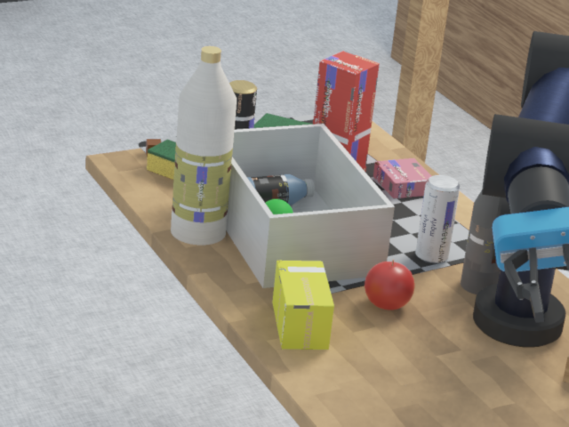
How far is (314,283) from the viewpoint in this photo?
2.121m

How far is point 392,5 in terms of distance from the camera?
5.336 m

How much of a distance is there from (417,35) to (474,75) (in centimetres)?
65.8

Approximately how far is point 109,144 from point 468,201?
1766 mm

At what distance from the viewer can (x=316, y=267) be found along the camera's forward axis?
7.093ft

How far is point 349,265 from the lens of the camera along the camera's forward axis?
227.2 centimetres

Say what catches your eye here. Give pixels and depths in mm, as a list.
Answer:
- can [437,219]: 2310 mm

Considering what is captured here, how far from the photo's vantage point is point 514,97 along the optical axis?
4310 millimetres

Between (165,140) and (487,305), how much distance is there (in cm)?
68.3

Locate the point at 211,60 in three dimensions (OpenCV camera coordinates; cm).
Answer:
(-11.0, -22.8, 222.5)

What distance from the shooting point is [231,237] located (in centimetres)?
236.2

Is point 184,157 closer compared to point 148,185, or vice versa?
point 184,157

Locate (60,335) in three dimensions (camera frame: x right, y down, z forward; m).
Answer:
(-0.491, 0.267, 3.257)

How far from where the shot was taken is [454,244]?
2.415 meters

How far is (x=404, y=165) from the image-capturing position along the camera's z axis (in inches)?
101.96

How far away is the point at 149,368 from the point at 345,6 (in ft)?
7.918

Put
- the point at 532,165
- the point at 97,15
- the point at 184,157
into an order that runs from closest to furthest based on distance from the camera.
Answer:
1. the point at 532,165
2. the point at 184,157
3. the point at 97,15

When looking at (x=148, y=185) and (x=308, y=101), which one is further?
(x=308, y=101)
